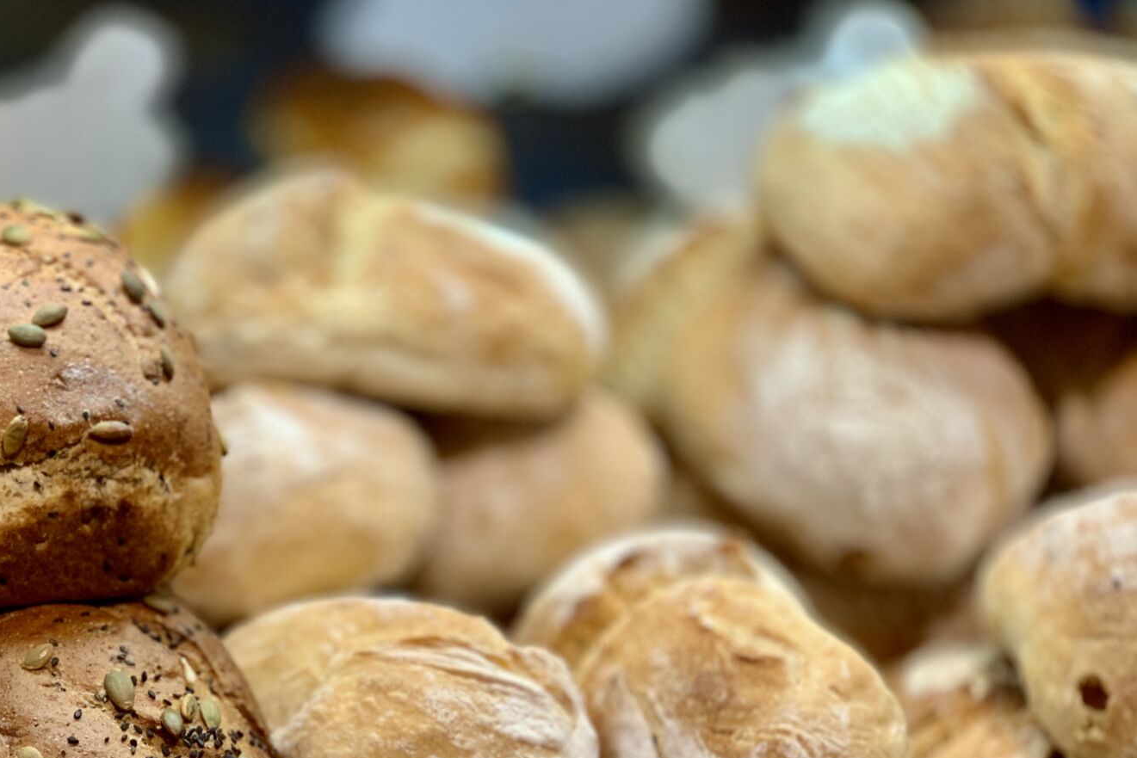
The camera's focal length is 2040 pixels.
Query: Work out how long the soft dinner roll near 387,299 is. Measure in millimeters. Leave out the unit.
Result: 199
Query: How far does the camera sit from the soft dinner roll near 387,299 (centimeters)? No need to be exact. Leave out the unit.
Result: 93
